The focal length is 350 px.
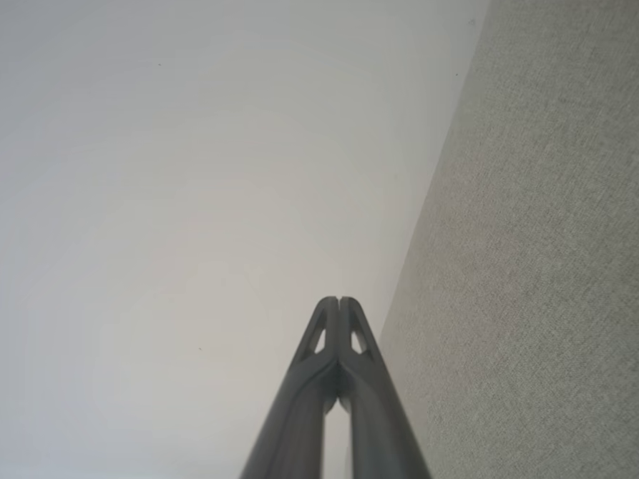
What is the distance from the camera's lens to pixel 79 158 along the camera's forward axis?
0.48m

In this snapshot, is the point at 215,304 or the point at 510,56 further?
the point at 215,304

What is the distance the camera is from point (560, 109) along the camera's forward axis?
0.635 ft

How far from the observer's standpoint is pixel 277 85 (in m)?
0.45

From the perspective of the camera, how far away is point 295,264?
0.54m

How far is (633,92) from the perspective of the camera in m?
0.15

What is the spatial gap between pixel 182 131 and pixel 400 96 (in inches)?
11.39

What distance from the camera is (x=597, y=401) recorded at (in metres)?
0.15

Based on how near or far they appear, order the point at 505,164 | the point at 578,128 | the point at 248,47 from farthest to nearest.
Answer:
the point at 248,47, the point at 505,164, the point at 578,128

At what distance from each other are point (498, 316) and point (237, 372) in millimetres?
498

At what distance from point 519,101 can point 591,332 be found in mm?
163

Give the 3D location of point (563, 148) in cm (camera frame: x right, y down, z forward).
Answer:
(13.5, -5.0, 18.8)

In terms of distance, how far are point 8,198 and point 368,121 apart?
506 mm

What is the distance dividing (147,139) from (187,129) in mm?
54

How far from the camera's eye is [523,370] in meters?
0.20

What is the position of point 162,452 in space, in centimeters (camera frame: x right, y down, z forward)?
(-30.2, 41.1, 67.8)

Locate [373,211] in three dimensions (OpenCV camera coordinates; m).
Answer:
(0.080, -0.041, 0.512)

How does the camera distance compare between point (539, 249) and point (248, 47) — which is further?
point (248, 47)

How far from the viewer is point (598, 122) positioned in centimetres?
16.5

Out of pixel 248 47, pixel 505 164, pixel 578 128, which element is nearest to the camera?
pixel 578 128

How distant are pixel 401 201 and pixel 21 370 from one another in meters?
0.69

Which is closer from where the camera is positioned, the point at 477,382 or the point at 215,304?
the point at 477,382

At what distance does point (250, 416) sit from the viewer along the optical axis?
652 mm
